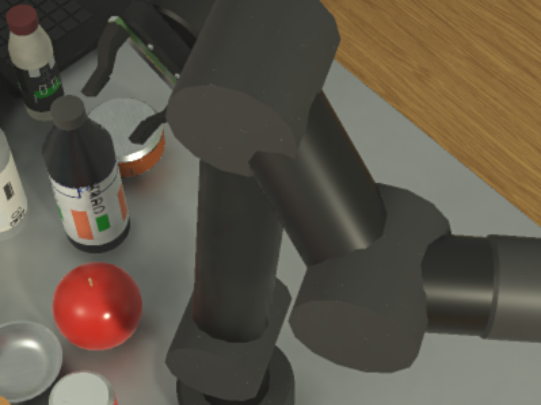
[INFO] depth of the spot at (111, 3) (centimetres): 141
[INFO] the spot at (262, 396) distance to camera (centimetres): 109
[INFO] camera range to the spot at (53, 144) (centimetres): 112
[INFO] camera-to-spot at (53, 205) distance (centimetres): 127
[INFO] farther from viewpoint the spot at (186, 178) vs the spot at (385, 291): spot at (186, 178)
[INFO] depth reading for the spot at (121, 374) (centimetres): 115
